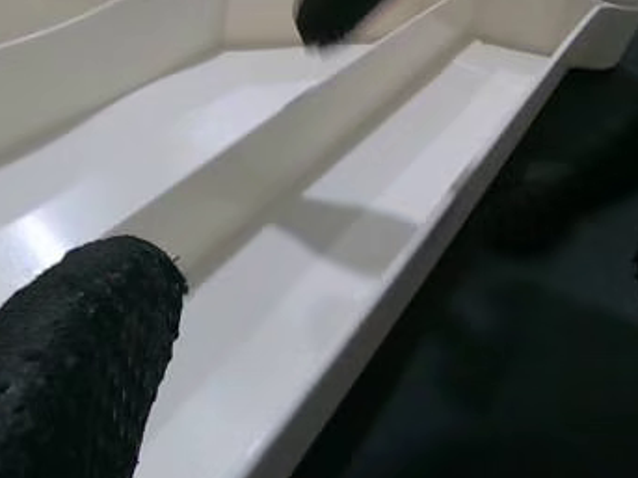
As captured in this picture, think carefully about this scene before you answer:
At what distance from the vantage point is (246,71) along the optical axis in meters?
0.277

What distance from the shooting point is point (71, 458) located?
0.067 metres

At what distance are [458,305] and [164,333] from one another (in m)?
0.138

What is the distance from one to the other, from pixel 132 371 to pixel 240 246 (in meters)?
0.127

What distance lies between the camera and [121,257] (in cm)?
8.9

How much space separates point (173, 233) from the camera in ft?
0.589

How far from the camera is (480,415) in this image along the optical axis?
19.4 centimetres

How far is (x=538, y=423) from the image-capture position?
0.641 feet

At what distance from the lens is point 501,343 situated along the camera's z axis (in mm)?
212

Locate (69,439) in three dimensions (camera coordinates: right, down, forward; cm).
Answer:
(-2.1, 1.7, 6.7)

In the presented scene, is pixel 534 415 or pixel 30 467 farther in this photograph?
pixel 534 415

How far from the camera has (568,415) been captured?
0.199 meters

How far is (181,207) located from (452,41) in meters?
0.194

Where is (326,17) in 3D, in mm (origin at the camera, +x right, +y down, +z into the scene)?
(2, -57, 192)

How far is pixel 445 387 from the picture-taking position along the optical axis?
198 mm

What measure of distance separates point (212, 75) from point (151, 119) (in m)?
0.038

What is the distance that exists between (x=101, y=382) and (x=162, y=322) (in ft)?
0.063

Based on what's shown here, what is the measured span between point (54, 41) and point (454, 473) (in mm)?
159

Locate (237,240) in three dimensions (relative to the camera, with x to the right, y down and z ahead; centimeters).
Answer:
(-2.2, 0.0, 20.9)
